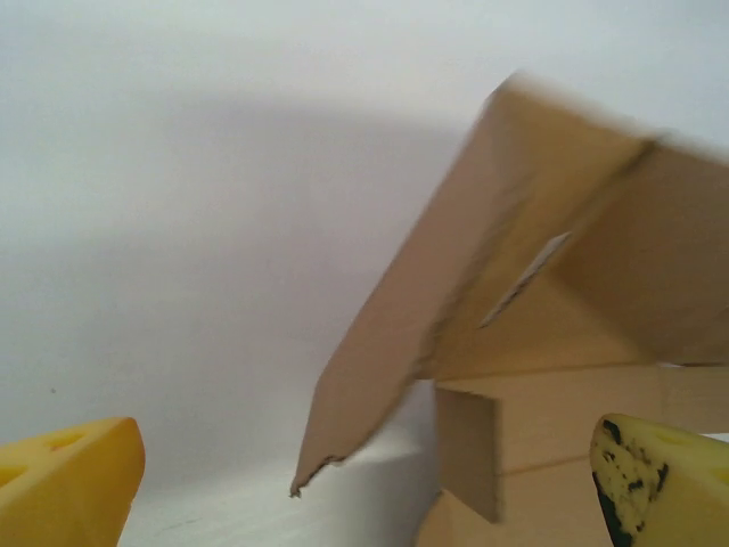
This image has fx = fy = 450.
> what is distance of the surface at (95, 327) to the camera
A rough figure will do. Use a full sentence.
The surface at (95, 327) has a depth from the camera of 15 cm.
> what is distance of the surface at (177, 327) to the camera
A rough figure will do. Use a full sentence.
The surface at (177, 327) has a depth from the camera of 16 cm.
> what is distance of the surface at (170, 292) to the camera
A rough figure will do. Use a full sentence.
The surface at (170, 292) has a depth from the camera of 16 cm.
